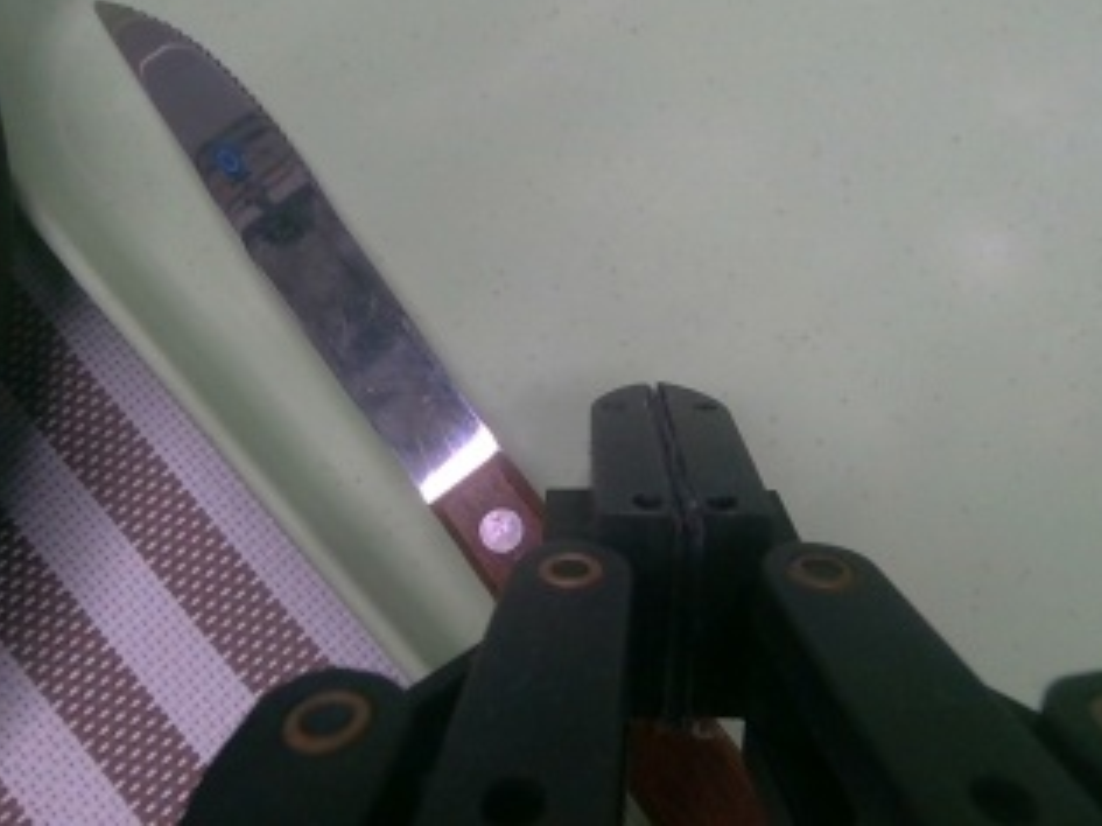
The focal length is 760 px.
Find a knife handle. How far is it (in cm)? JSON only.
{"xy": [488, 509], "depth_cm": 10.9}
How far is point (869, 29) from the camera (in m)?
0.126
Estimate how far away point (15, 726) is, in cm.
10.9
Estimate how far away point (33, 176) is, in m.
0.113
